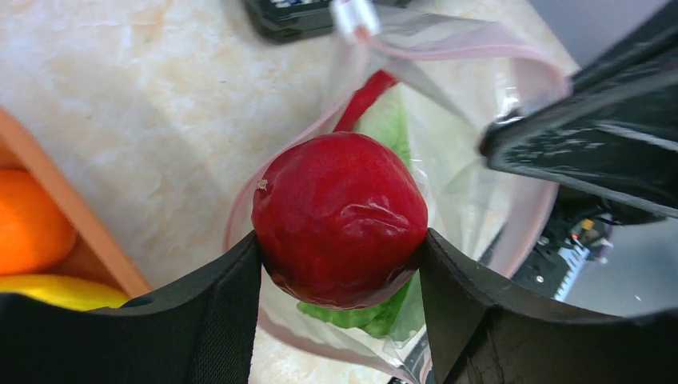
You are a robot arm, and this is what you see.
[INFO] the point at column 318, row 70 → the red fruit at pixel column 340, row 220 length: 0.35 m.
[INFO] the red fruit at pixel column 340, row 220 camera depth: 0.11 m.
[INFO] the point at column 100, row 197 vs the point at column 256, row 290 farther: The point at column 100, row 197.
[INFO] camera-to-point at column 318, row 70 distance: 0.42 m.
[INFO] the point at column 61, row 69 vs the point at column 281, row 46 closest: The point at column 61, row 69.
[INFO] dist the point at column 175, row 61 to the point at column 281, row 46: 0.12 m.
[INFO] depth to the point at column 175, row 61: 0.36 m.
